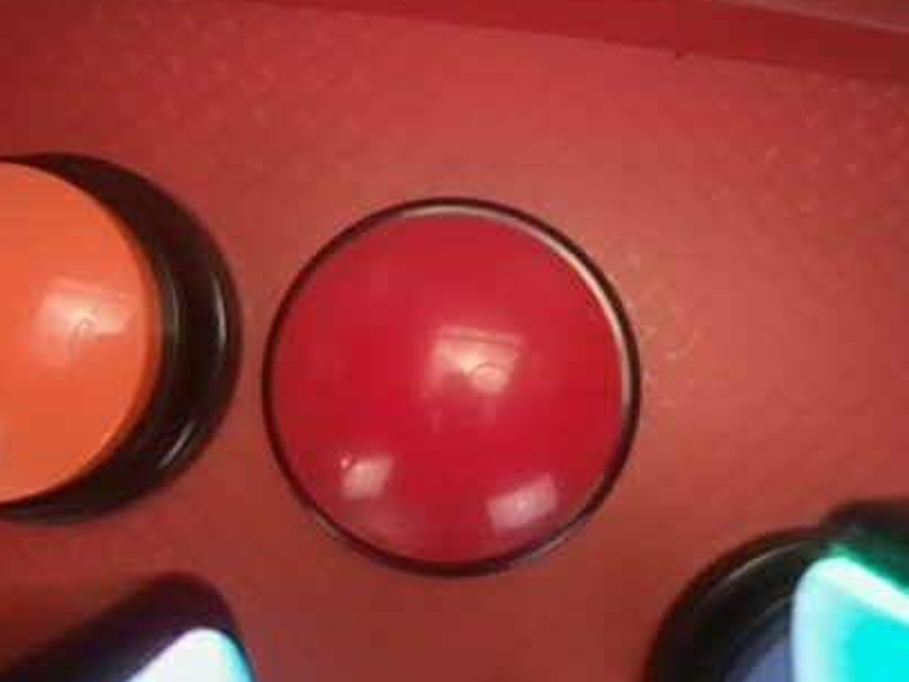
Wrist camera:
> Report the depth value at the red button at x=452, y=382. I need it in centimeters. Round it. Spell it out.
Fifteen centimetres
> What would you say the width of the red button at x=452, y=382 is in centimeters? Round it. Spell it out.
Seven centimetres
